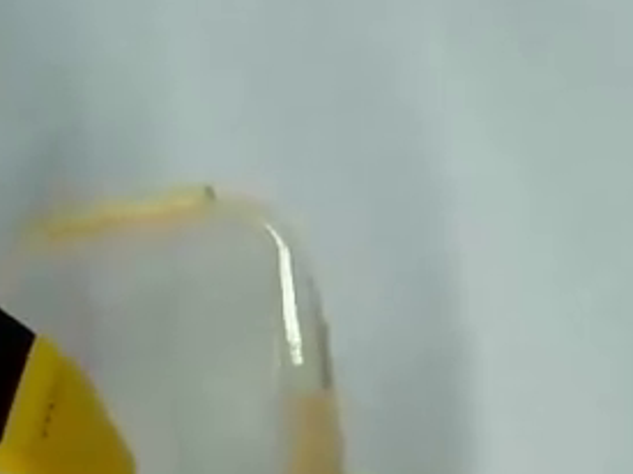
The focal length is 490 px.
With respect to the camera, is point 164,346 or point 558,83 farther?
point 558,83

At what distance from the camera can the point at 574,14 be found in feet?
0.789

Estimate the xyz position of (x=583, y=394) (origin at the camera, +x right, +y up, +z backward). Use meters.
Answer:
(0.118, -0.064, -0.179)

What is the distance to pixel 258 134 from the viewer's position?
0.746 ft

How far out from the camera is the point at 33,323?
0.675ft

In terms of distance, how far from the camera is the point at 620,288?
192mm

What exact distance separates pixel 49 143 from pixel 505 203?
23.7 cm

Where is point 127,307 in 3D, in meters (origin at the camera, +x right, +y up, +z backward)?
(-0.084, -0.032, -0.205)

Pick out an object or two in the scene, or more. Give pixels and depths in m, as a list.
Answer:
- container [176,433]: 0.186 m

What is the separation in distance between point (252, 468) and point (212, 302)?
72 mm

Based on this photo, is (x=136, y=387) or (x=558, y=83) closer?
(x=136, y=387)

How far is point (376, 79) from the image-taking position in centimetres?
23.2

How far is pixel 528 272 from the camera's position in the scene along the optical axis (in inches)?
7.78

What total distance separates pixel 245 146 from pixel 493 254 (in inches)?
4.85

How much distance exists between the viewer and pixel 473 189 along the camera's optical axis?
21.1cm

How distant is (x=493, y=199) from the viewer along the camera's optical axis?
0.209 metres

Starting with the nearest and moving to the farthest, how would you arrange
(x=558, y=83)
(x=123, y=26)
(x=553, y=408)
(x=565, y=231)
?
(x=553, y=408) < (x=565, y=231) < (x=558, y=83) < (x=123, y=26)

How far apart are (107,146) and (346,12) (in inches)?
5.83
